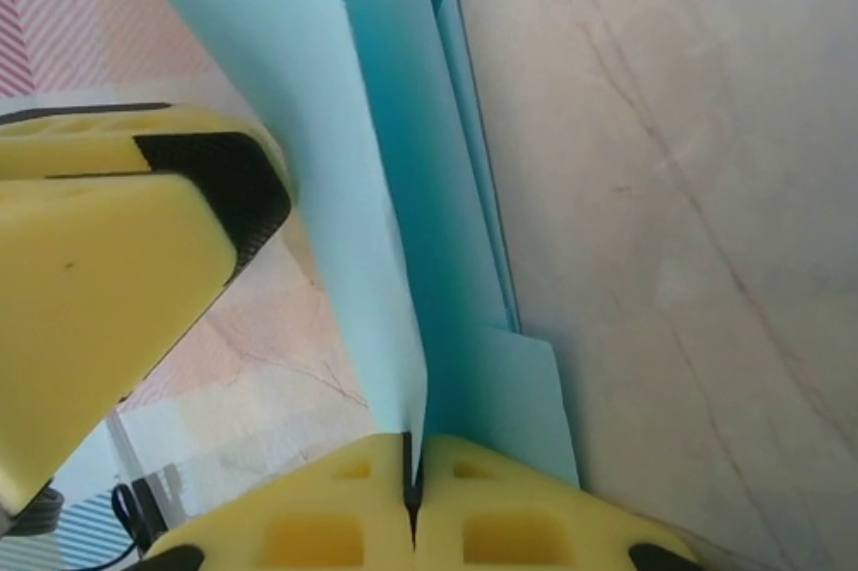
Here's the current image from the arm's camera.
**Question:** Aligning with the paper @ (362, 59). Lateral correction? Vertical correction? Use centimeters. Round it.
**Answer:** left by 1, up by 5

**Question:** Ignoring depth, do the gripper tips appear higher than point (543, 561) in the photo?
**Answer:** yes

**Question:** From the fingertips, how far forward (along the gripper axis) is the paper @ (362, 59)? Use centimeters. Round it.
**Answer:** 2

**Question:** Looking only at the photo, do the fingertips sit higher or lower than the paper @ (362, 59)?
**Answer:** lower

